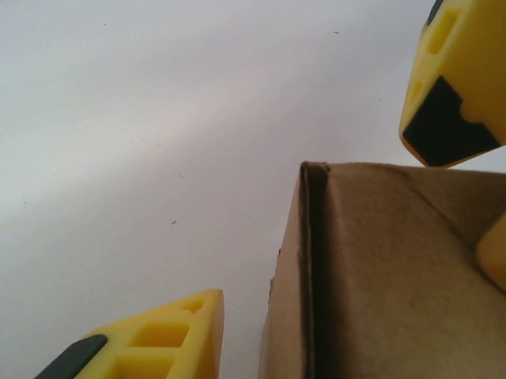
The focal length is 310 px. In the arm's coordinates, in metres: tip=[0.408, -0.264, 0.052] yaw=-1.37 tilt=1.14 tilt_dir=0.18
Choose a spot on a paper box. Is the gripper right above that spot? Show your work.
Paper box: pixel (395, 276)
Where the gripper would land: (252, 337)
Error right in the picture ≈ 0.026 m
Error up in the picture ≈ -0.007 m, after correcting for the viewing angle (in raw pixels, the point is above the landing spot)
Picture right, in the arm's axes = (cos(yaw), sin(yaw)) = (cos(-1.37), sin(-1.37)) = (0.199, -0.980)
Picture up, in the arm's axes = (-sin(yaw), cos(yaw)) = (0.980, 0.199)
Move = error right × picture right + error up × picture up = 0.026 × (0.199, -0.980) + (-0.007) × (0.980, 0.199) = (-0.002, -0.027) m
New position = tip + move = (0.408, -0.264) + (-0.002, -0.027) = (0.406, -0.291) m
Length of the move = √((-0.002)² + (-0.027)²) = 0.027 m
Lined up (within 0.02 m)? 0.027 ≥ 0.02, so no
